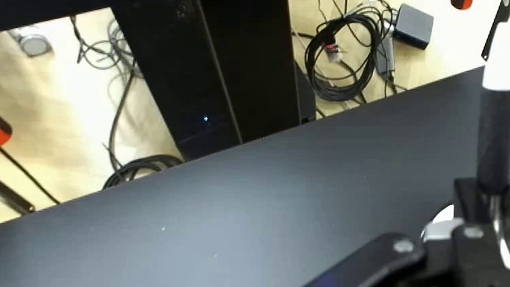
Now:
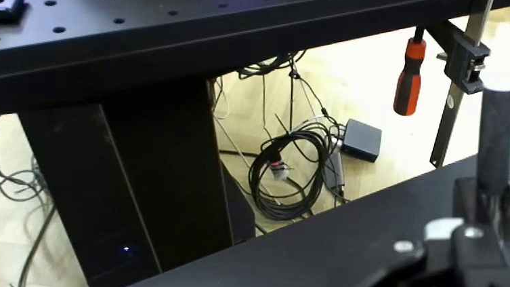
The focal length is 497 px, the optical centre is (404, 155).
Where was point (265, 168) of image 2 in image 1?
[320, 50]
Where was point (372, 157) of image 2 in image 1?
[423, 44]
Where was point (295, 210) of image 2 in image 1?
[347, 92]
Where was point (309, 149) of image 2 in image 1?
[362, 33]
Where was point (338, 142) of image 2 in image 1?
[391, 28]
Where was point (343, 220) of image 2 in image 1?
[400, 106]
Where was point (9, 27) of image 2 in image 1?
out of view
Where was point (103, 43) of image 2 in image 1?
out of view
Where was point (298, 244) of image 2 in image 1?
[362, 124]
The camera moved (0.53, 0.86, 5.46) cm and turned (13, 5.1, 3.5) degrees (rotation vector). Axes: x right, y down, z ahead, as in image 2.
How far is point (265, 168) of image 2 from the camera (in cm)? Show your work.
Same point in image 1: (320, 50)
Lens distortion: small
Without the rotation = (320, 50) rotated by (-13, -5.1, -3.5) degrees = (273, 170)
Disparity in x = 273 - 265 = 8 px, too small to triangulate
Estimated depth ≈ 127.2 cm
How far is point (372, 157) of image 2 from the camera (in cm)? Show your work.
Same point in image 1: (423, 44)
Lens distortion: small
Without the rotation = (423, 44) rotated by (-13, -5.1, -3.5) degrees = (375, 159)
Disparity in x = 375 - 372 = 3 px, too small to triangulate
Estimated depth ≈ 150.0 cm
